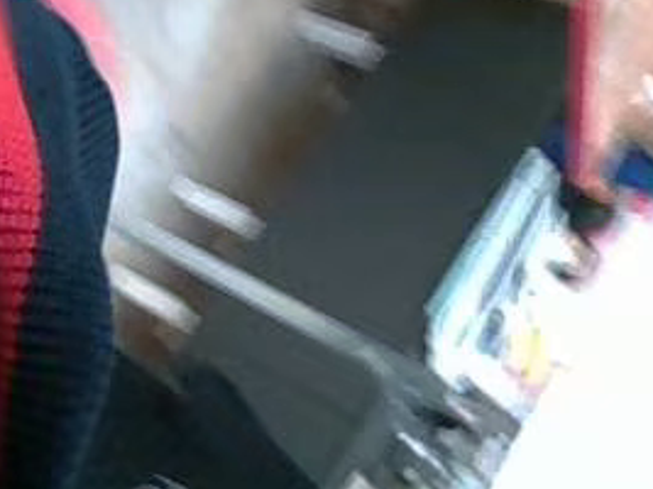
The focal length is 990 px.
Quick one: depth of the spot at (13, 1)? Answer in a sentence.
It's roughly 74 mm from the lens.
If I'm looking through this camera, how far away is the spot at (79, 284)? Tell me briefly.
Approximately 66 mm.
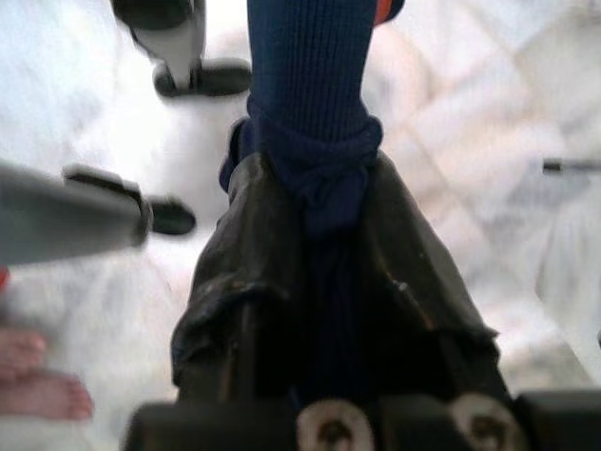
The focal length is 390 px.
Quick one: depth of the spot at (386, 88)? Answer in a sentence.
It's roughly 777 mm from the lens.
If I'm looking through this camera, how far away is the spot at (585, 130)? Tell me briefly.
Approximately 809 mm.
